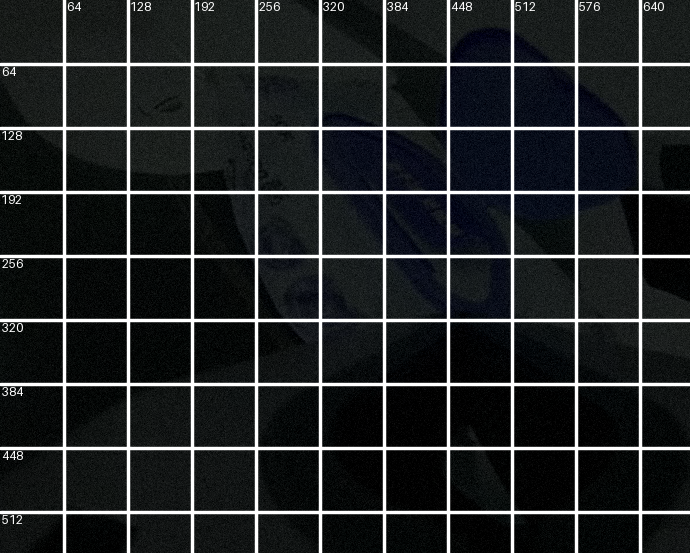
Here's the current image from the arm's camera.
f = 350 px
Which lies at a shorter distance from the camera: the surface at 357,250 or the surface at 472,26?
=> surface at 357,250
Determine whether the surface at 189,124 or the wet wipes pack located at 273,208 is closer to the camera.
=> wet wipes pack located at 273,208
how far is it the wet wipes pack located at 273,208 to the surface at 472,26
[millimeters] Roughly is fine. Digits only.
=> 360
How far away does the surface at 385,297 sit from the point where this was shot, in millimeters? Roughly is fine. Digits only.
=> 107
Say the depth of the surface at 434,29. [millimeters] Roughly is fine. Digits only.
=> 339
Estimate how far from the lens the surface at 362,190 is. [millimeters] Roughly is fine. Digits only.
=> 124
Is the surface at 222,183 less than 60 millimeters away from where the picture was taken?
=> No
